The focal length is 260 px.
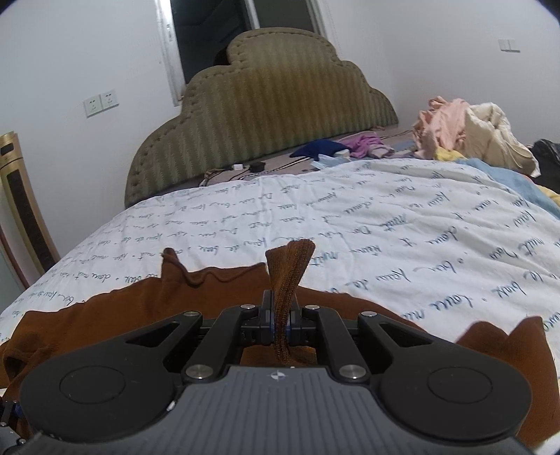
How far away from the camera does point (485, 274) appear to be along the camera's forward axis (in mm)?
219

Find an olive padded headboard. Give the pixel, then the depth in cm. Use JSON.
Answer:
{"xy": [266, 105], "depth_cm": 132.9}

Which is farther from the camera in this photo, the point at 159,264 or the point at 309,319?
the point at 159,264

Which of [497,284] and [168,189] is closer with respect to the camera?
[497,284]

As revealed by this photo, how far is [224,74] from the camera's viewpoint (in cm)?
115.6

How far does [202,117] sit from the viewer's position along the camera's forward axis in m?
1.171

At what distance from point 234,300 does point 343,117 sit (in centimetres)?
169.1

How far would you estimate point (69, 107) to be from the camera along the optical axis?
0.829 metres

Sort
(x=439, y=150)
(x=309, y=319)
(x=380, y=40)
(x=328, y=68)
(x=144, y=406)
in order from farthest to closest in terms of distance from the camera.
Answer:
(x=380, y=40) > (x=328, y=68) > (x=439, y=150) > (x=309, y=319) > (x=144, y=406)

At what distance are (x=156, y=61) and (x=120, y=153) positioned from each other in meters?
0.500

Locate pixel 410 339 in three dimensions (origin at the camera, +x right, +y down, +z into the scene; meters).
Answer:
(0.043, 0.033, 0.071)

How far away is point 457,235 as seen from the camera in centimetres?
28.8

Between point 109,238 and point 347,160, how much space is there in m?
0.775

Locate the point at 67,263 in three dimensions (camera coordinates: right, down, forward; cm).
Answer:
(-52.8, 7.2, 50.5)

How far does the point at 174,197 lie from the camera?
69.6 cm

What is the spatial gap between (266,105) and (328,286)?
1299 millimetres

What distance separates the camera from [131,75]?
0.955 m

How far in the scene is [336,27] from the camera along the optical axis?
1456 millimetres
